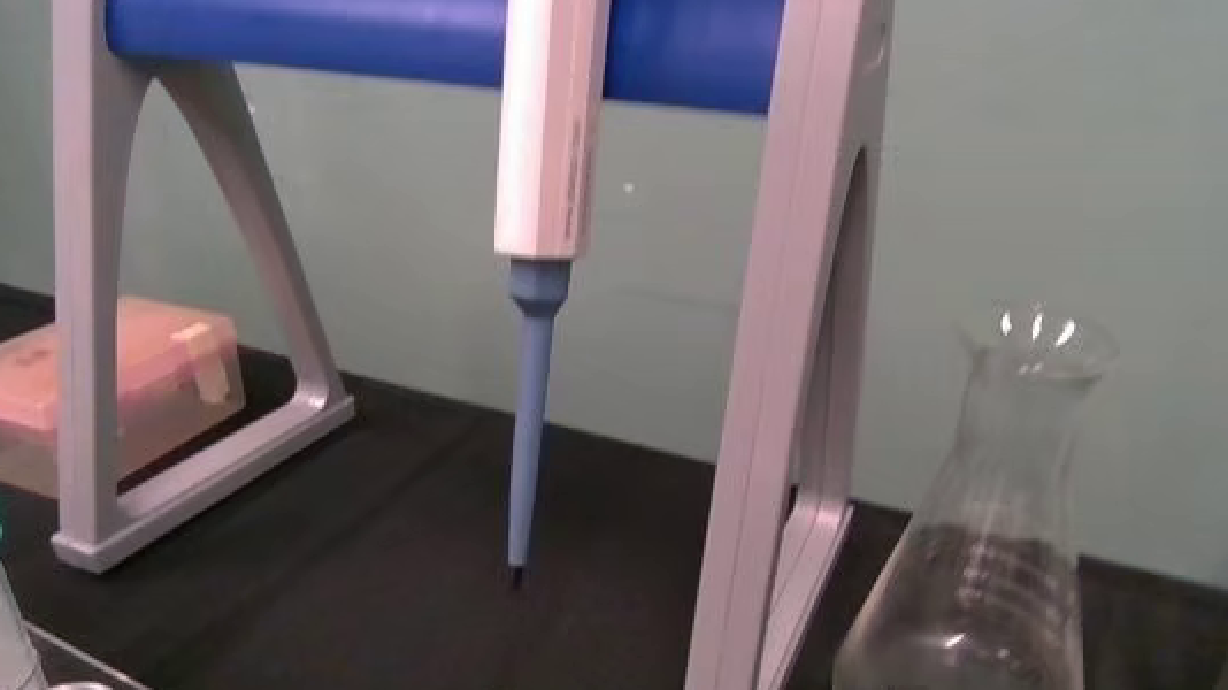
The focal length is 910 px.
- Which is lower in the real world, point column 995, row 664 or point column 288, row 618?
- Point column 288, row 618.
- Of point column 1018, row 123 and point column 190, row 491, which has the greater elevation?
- Point column 1018, row 123.
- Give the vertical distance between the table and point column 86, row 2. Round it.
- Approx. 0.22 m.
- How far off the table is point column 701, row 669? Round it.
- Approx. 0.04 m.
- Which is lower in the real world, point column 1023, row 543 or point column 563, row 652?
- Point column 563, row 652.
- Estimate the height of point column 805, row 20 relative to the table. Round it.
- Approx. 0.23 m.
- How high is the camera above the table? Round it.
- Approx. 0.25 m.
